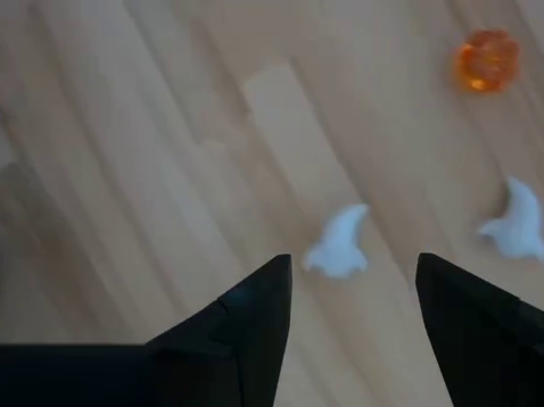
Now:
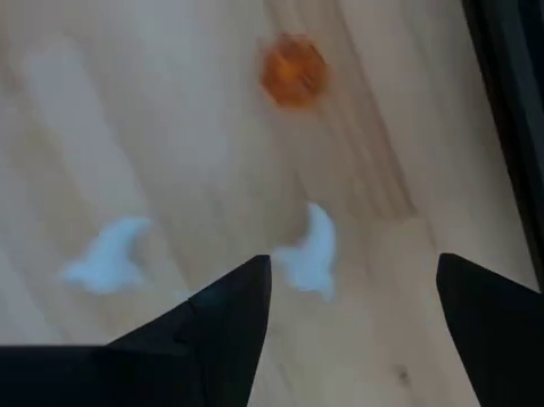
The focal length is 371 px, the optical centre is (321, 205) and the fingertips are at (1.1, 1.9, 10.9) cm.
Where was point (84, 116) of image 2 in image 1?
[299, 123]
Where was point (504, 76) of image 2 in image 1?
out of view
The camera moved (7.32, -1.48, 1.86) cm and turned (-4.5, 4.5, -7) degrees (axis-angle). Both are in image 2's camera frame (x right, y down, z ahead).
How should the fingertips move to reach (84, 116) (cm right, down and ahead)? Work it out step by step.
Same point in image 1: (299, 123)
Lens distortion: small
Without the rotation = (299, 123) rotated by (4.5, -4.5, 7) degrees = (281, 87)
Shift in x = 281 - 84 = 197 px
Pixels from centre = 281 - 321 = -40 px
Depth = (focal length * move right - pixels from centre * move ahead) / shift = (371 * 7.32 - (-40) * 1.86) / 197 = (2715.72 - (-74.4)) / 197 = 2790.12 / 197 = 14.2 cm
Right of the camera ~ -9.2 cm
Down from the camera ~ -3.5 cm
From the fingertips = (right, down, depth) - fingertips = (-9.2, -3.5, 14.2) - (1.1, 1.9, 10.9) = (-10.3, -5.4, 3.3) cm
Between the fingers? no
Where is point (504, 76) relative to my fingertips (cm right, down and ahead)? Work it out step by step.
Same point in image 1: out of view, so can't triangulate
Depth ~ 12.9 cm
Right of the camera = (x - centre x) * depth / focal length = (504 - 321) * 12.9 / 371 = 6.4 cm
Down from the camera = (y - centre y) * depth / focal length = (76 - 205) * 12.9 / 371 = -4.5 cm
From the fingertips = (right, down, depth) - fingertips = (6.4, -4.5, 12.9) - (1.1, 1.9, 10.9) = (5.3, -6.4, 2.0) cm
Between the fingers? no
